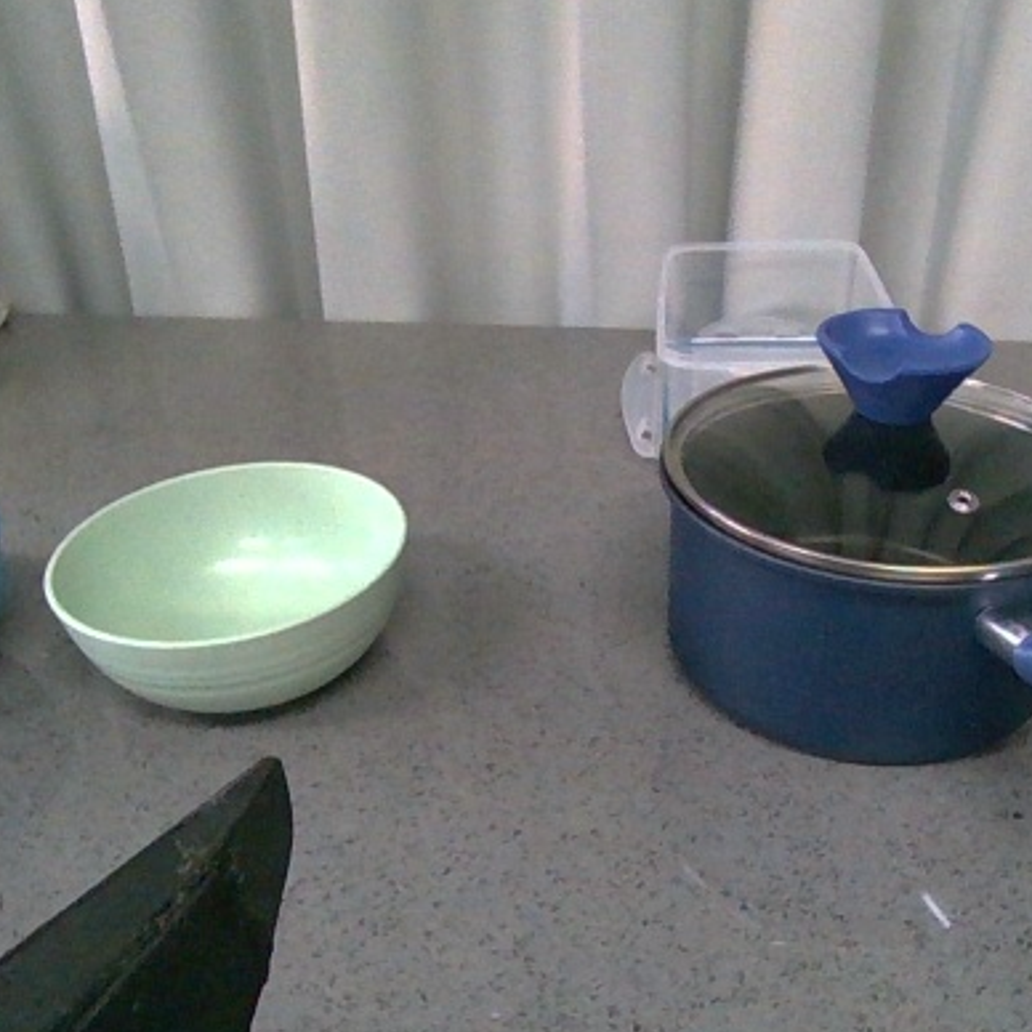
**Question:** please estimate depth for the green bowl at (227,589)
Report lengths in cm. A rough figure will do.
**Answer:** roughly 46 cm

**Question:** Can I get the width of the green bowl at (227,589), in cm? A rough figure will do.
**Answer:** roughly 13 cm

